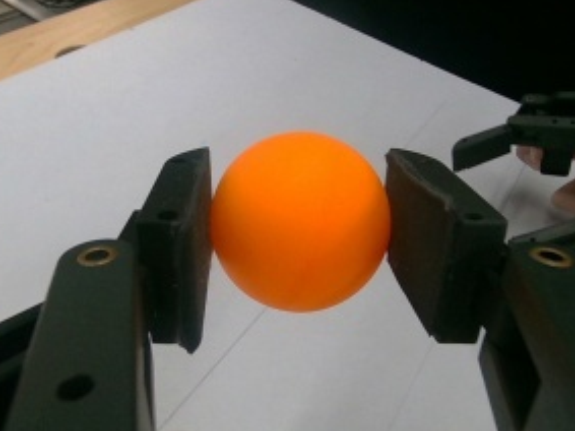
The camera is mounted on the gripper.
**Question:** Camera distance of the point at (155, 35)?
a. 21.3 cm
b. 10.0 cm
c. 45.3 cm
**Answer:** c

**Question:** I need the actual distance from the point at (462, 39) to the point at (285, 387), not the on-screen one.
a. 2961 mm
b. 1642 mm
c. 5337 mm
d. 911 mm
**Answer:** d

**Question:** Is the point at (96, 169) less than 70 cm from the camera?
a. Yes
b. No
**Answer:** a

